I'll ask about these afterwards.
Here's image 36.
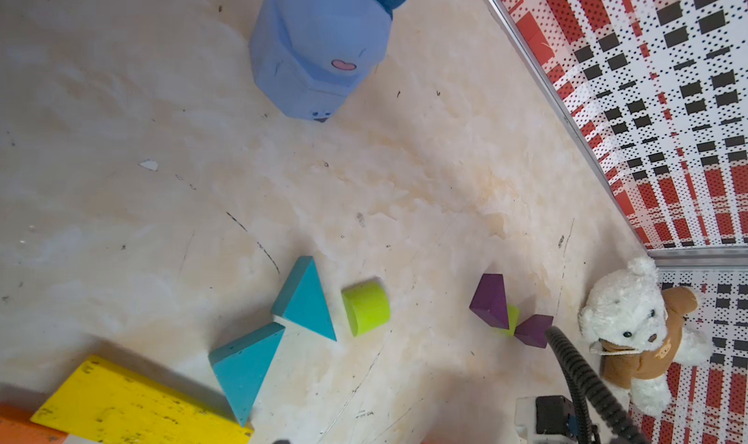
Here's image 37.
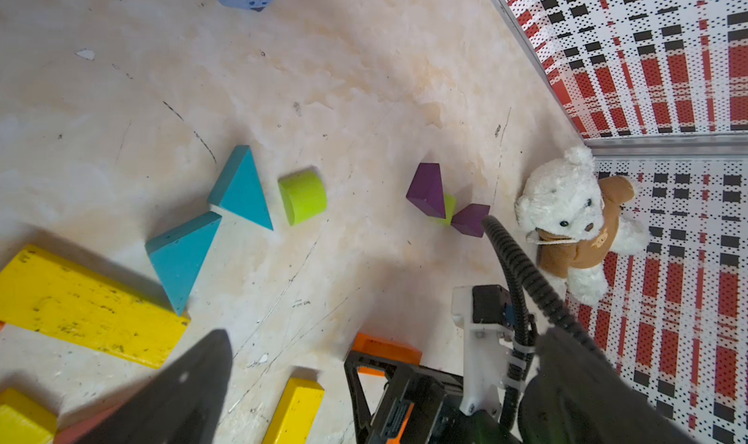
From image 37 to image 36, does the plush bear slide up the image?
no

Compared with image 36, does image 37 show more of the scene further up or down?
down

